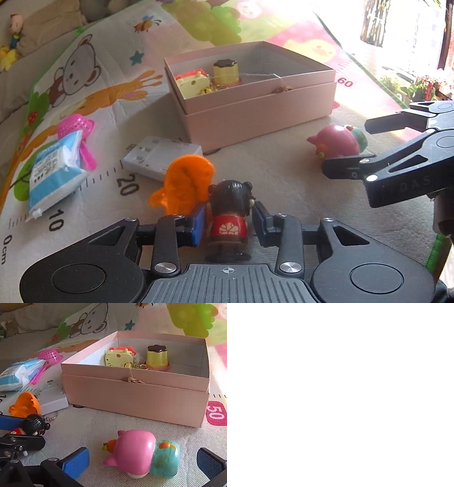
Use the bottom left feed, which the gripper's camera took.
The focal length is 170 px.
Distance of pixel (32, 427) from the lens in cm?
Roughly 19.0 centimetres from the viewpoint.
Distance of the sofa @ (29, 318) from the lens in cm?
Roughly 145.7 centimetres from the viewpoint.
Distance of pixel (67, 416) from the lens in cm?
Roughly 24.7 centimetres from the viewpoint.
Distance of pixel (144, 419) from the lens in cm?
Roughly 22.2 centimetres from the viewpoint.
